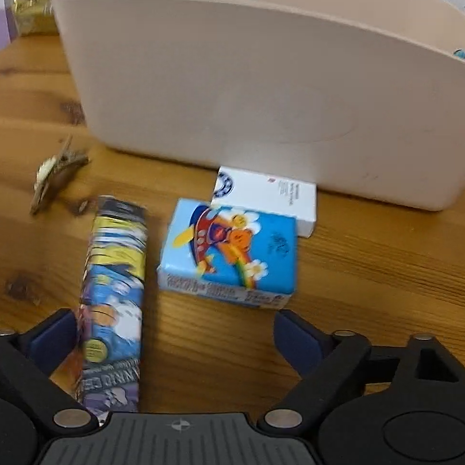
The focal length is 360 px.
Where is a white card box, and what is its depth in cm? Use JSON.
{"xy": [271, 195], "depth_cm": 20.1}
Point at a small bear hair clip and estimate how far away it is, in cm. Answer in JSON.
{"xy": [55, 173], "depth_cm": 22.9}
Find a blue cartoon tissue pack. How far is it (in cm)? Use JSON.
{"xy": [231, 255], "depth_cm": 16.9}
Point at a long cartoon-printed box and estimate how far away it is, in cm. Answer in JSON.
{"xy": [113, 293], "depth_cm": 15.6}
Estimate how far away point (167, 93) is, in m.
0.181
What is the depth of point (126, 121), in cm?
21.0
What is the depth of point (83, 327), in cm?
14.9
